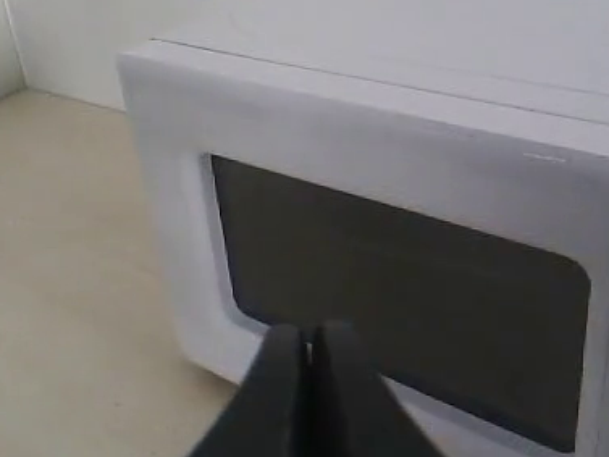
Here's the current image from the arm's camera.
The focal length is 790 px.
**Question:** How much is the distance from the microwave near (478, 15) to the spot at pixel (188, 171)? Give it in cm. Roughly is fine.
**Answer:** 19 centimetres

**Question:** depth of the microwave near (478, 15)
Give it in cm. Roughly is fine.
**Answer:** 46 centimetres

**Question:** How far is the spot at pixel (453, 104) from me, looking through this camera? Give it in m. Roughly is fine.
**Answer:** 0.36 metres

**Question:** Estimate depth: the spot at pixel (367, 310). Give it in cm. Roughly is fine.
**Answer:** 44 centimetres

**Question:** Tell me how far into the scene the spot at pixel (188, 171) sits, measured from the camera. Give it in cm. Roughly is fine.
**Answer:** 47 centimetres

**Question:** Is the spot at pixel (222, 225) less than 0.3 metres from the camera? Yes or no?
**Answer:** No

